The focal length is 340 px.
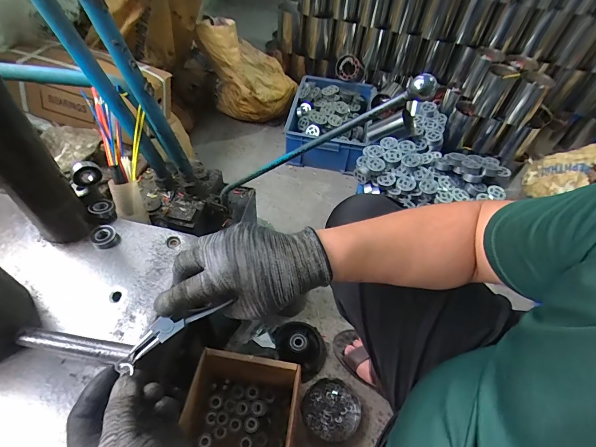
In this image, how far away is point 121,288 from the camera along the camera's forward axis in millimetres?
457

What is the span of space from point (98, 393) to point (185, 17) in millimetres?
1113

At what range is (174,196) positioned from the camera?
66.4cm

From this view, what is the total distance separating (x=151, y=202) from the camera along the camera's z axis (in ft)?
2.153

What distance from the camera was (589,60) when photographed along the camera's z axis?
1307 millimetres

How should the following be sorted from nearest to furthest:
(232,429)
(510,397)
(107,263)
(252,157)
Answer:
(510,397) → (107,263) → (232,429) → (252,157)

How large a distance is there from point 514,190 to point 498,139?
21.9 cm

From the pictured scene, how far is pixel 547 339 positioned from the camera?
0.251 meters

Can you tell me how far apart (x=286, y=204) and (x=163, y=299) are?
34.10 inches

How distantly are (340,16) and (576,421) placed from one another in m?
1.520

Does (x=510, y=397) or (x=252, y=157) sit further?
(x=252, y=157)

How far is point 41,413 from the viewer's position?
14.43 inches

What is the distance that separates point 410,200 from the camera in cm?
99.9

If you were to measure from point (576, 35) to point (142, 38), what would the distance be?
1.563 meters

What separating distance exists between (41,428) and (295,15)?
156.7 centimetres

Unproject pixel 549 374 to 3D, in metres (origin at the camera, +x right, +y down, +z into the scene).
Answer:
(0.179, 0.107, 0.243)

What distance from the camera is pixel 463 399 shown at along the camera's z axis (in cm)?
32.1

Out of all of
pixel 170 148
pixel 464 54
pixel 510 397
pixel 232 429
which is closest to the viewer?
pixel 510 397

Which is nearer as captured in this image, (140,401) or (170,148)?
(140,401)

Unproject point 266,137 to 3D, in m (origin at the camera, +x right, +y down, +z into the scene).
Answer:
(-0.132, -0.356, 1.414)

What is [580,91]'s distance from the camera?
1.368m

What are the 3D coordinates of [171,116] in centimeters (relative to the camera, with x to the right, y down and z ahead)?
(-40.8, -34.5, 110.4)

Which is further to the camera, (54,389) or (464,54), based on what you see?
(464,54)
